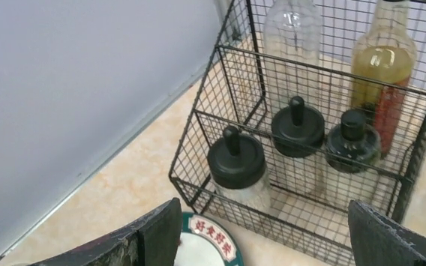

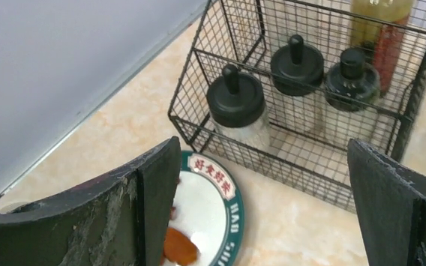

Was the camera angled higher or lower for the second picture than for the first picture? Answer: lower
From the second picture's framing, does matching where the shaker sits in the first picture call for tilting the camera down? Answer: no
